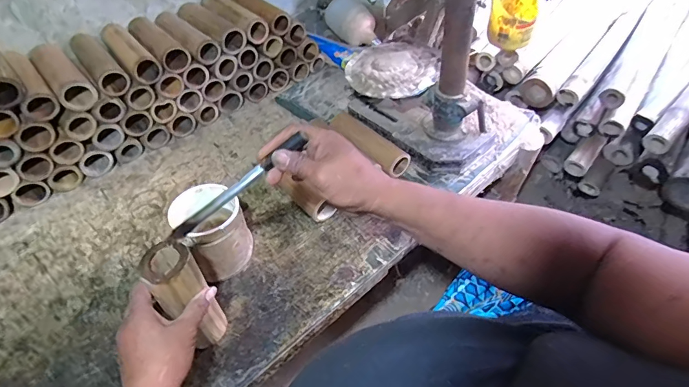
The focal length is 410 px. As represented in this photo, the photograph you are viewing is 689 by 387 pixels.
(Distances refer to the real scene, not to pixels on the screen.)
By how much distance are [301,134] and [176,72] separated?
0.49 meters

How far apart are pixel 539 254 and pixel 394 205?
0.476 feet

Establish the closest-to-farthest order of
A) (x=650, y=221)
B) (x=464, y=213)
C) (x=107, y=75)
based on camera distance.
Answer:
(x=464, y=213), (x=107, y=75), (x=650, y=221)

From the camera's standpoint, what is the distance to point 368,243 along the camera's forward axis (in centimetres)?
67.9

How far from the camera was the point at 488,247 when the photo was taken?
16.31 inches

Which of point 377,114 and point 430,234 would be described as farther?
point 377,114

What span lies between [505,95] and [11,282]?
1.07 metres

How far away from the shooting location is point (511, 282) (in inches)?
16.53

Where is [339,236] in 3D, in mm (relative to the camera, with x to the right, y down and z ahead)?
(-9, 71, 694)

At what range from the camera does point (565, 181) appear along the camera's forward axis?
1050 millimetres

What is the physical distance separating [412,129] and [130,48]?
549 millimetres

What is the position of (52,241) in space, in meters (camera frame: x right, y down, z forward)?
(-0.491, 0.080, 0.702)

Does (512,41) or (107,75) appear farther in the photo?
(512,41)

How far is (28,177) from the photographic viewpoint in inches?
28.67

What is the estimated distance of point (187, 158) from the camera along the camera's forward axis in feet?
2.72

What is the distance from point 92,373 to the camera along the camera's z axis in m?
0.57

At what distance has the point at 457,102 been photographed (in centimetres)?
70.5

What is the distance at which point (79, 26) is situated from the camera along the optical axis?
78.7 centimetres

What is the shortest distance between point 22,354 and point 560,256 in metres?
0.69

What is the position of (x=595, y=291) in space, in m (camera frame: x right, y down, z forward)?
(0.226, 0.087, 0.375)

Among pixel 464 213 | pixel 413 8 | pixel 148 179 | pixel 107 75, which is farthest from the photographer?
pixel 413 8

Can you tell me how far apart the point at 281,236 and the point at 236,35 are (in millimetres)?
424
